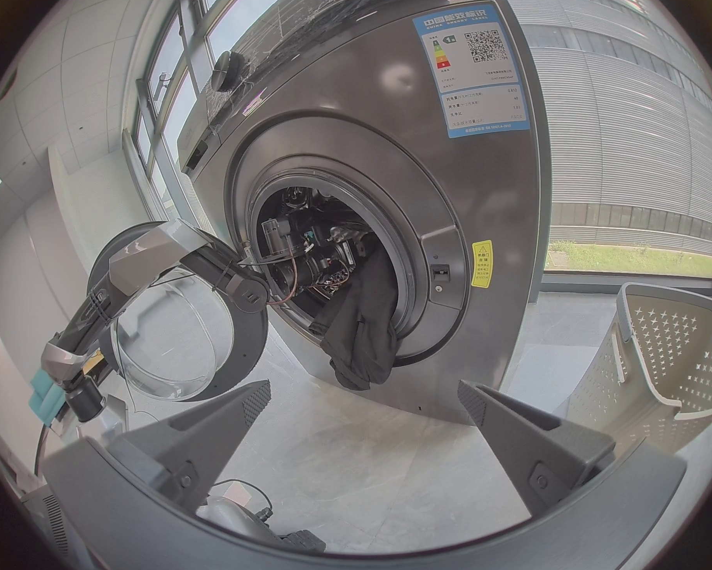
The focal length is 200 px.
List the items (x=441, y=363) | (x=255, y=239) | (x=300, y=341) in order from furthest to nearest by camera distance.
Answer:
(x=300, y=341)
(x=255, y=239)
(x=441, y=363)

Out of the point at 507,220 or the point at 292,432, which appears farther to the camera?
the point at 292,432

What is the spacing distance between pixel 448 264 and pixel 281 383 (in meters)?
0.759

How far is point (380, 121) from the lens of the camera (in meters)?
0.143

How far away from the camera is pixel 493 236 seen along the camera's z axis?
0.517ft

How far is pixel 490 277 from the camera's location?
7.09 inches

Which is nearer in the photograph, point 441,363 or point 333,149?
point 333,149

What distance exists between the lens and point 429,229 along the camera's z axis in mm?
191

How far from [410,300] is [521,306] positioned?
133mm

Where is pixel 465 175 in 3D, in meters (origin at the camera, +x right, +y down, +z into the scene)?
(0.090, -0.090, 0.141)

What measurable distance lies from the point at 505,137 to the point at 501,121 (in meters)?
0.012

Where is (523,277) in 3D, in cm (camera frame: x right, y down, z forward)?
(16.3, -0.7, 16.2)

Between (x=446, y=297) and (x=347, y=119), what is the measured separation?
217 mm

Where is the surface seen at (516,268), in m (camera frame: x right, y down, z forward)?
(0.154, -0.015, 0.161)

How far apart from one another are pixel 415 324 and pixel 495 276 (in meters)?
0.136

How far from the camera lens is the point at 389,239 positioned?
21.6 cm

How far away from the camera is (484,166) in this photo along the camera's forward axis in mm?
128

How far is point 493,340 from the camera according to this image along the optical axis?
0.727 feet

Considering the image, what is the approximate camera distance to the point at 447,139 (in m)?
0.130

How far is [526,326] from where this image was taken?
56.5cm

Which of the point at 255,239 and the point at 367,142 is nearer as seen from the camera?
the point at 367,142

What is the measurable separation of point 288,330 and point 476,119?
559 millimetres

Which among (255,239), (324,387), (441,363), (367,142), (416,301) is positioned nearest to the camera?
(367,142)
